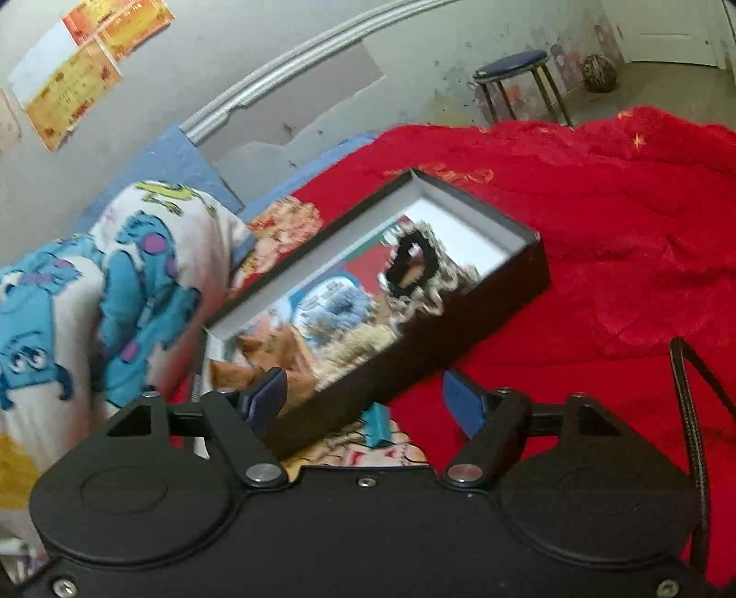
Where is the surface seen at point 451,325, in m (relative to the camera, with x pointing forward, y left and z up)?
(0.204, -0.053, -0.022)

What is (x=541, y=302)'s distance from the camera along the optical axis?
0.208 meters

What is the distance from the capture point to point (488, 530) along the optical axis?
41 mm

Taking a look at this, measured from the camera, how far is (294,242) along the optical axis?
52.1 centimetres

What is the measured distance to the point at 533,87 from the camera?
1.400 metres

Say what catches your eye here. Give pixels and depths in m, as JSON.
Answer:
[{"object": "teal clip", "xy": [378, 426], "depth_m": 0.206}, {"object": "black box", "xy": [460, 341], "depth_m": 0.213}]

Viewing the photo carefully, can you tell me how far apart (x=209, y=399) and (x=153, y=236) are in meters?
0.417

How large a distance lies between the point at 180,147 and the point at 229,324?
906 mm

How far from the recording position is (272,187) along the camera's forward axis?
3.808ft

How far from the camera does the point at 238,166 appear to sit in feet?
3.577

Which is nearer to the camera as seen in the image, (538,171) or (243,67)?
(538,171)

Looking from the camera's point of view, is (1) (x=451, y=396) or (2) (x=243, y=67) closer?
(1) (x=451, y=396)

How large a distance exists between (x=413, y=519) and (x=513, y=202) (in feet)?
1.011

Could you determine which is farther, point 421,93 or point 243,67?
point 421,93

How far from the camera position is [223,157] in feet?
3.471

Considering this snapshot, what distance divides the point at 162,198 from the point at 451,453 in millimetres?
522

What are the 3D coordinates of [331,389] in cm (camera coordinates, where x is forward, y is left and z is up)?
(20.5, 2.1, -6.2)

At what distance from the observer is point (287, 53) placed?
3.275ft
